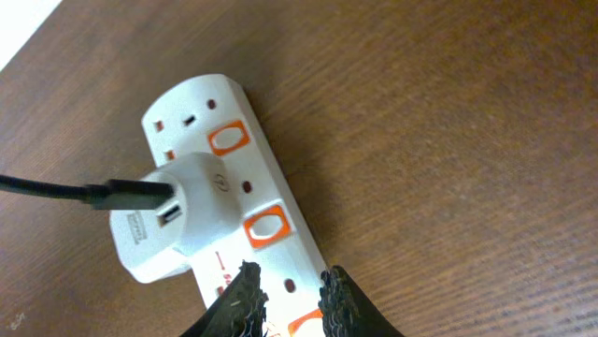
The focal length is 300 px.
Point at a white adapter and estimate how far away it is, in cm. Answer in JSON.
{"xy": [229, 221], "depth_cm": 14.2}
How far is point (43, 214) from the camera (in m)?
0.275
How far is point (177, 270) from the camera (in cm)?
15.4
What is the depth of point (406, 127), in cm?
16.1
